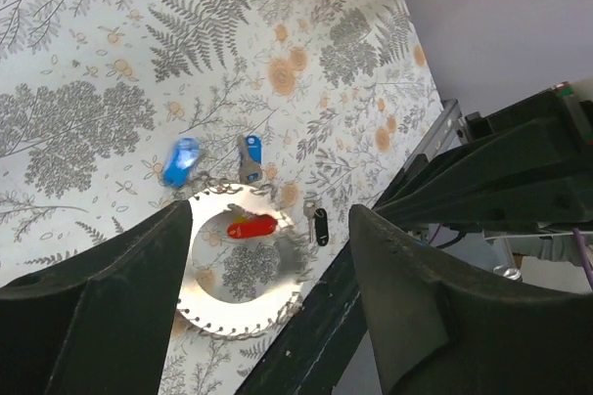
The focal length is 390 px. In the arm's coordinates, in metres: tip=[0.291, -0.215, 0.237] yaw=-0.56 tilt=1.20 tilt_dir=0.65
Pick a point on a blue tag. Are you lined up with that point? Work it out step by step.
Blue tag: pixel (185, 154)
Going straight down, the gripper lands at: (89, 221)
Offset right in the picture ≈ 0.073 m
Offset up in the picture ≈ 0.062 m
Picture right, in the arm's axes = (cos(yaw), sin(yaw)) = (cos(-0.56), sin(-0.56)) = (0.847, -0.531)
Picture up, in the arm's axes = (-sin(yaw), cos(yaw)) = (0.531, 0.847)
Move = offset right × picture right + offset up × picture up = 0.073 × (0.847, -0.531) + 0.062 × (0.531, 0.847) = (0.095, 0.014) m
New position = tip + move = (0.291, -0.215) + (0.095, 0.014) = (0.386, -0.201) m
Length of the move = √(0.095² + 0.014²) = 0.096 m
Lined up (within 0.02 m)? 0.096 ≥ 0.02, so no
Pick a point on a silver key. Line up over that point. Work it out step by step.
Silver key: pixel (250, 172)
Going straight down, the gripper lands at: (89, 221)
Offset right in the picture ≈ 0.153 m
Offset up in the picture ≈ 0.055 m
Picture right, in the arm's axes = (cos(yaw), sin(yaw)) = (cos(-0.56), sin(-0.56)) = (0.847, -0.531)
Picture up, in the arm's axes = (-sin(yaw), cos(yaw)) = (0.531, 0.847)
Move = offset right × picture right + offset up × picture up = 0.153 × (0.847, -0.531) + 0.055 × (0.531, 0.847) = (0.159, -0.035) m
New position = tip + move = (0.291, -0.215) + (0.159, -0.035) = (0.450, -0.250) m
Length of the move = √(0.159² + (-0.035)²) = 0.163 m
Lined up before moving (within 0.02 m)? 0.163 ≥ 0.02, so no
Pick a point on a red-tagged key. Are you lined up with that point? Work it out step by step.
Red-tagged key: pixel (261, 226)
Going straight down, the gripper lands at: (89, 221)
Offset right in the picture ≈ 0.148 m
Offset up in the picture ≈ -0.001 m
Picture right, in the arm's axes = (cos(yaw), sin(yaw)) = (cos(-0.56), sin(-0.56)) = (0.847, -0.531)
Picture up, in the arm's axes = (-sin(yaw), cos(yaw)) = (0.531, 0.847)
Move = offset right × picture right + offset up × picture up = 0.148 × (0.847, -0.531) + (-0.001) × (0.531, 0.847) = (0.125, -0.079) m
New position = tip + move = (0.291, -0.215) + (0.125, -0.079) = (0.416, -0.294) m
Length of the move = √(0.125² + (-0.079)²) = 0.148 m
Lined up (within 0.02 m)? 0.148 ≥ 0.02, so no
